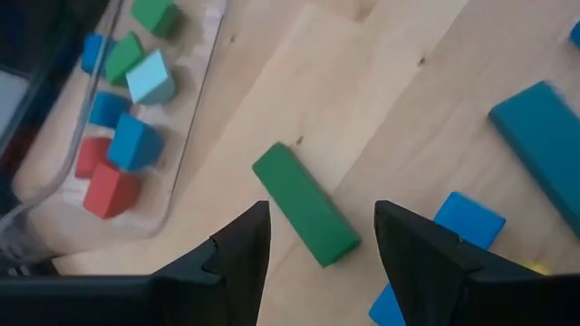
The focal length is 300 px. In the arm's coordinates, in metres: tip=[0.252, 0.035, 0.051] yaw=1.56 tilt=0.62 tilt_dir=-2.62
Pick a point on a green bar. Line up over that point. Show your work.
Green bar: at (304, 204)
Where the gripper would land: (349, 217)
Error right in the picture ≈ -0.024 m
Error up in the picture ≈ 0.008 m
Picture right, in the arm's axes = (cos(yaw), sin(yaw)) = (cos(1.56), sin(1.56)) = (0.011, 1.000)
Picture up, in the arm's axes = (-sin(yaw), cos(yaw)) = (-1.000, 0.011)
Move = error right · picture right + error up · picture up = -0.024 · (0.011, 1.000) + 0.008 · (-1.000, 0.011) = (-0.008, -0.024) m
New position = tip + move = (0.252, 0.035) + (-0.008, -0.024) = (0.244, 0.011) m
Distance to move = √((-0.008)² + (-0.024)²) = 0.025 m
Lined up before the move (within 0.02 m)? 0.025 ≥ 0.02, so no
